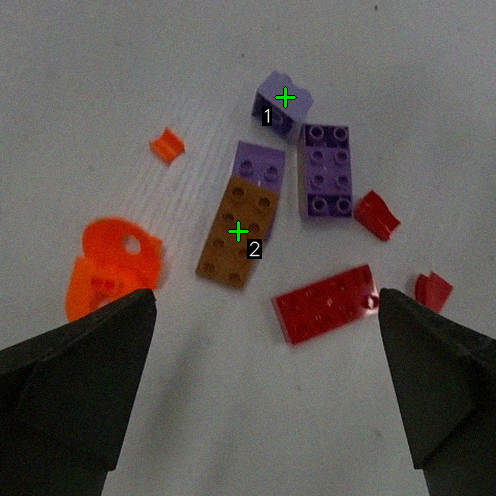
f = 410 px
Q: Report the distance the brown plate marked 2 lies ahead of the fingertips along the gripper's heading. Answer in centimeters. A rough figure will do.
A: 8 cm
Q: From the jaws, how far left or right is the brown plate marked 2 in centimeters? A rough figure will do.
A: 2 cm to the left
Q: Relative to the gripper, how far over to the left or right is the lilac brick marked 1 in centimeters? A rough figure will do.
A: 1 cm to the right
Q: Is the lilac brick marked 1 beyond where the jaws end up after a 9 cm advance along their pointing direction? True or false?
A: true
